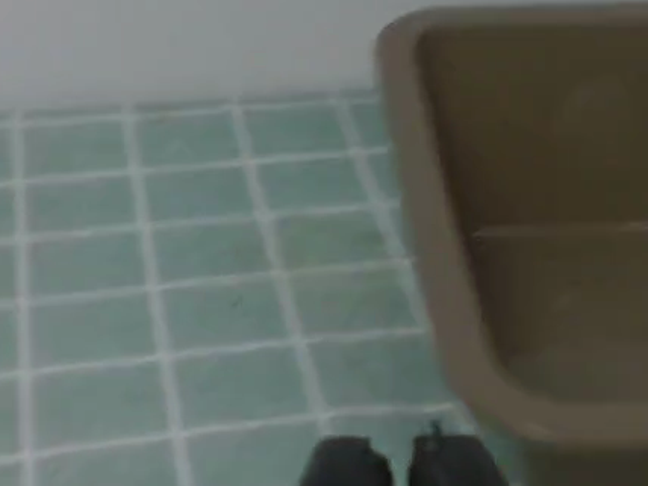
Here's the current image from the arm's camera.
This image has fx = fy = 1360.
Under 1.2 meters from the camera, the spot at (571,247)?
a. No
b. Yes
b
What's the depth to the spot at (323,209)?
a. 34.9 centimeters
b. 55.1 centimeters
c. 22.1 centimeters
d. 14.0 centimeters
b
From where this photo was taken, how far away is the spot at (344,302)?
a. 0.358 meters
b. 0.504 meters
b
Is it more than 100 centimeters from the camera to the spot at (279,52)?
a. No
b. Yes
a
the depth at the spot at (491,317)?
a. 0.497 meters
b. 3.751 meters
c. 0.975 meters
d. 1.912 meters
a
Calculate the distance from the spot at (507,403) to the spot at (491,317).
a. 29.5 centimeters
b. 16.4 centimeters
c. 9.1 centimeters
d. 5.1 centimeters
b
